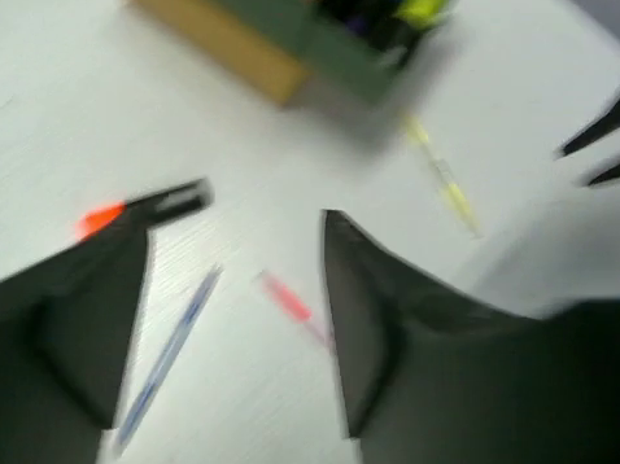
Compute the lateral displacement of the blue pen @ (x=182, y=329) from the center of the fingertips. 5.0cm left or so.
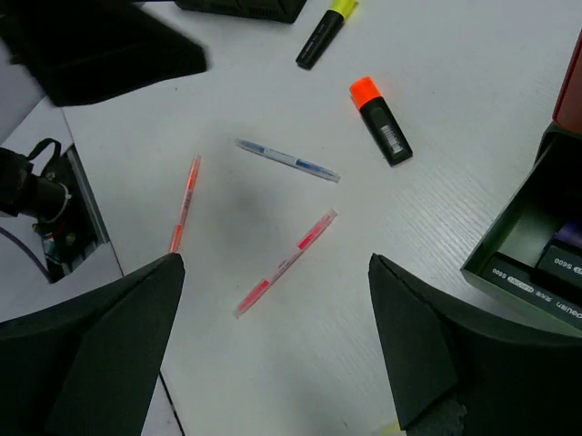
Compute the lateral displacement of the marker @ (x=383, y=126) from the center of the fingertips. 9.8cm right or so.
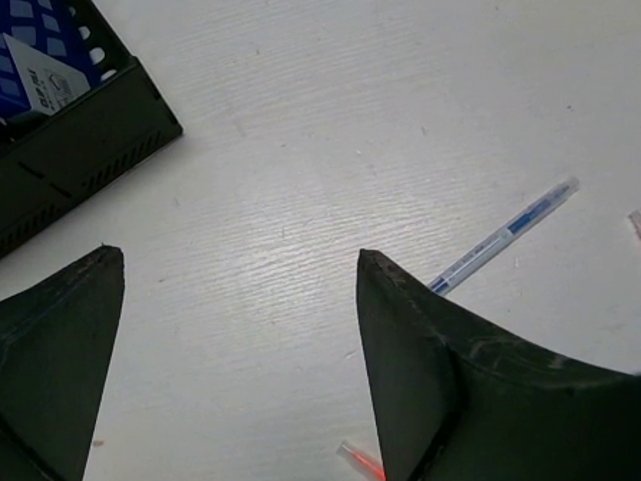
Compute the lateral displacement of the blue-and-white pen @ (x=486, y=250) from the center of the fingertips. 14.0cm right or so.
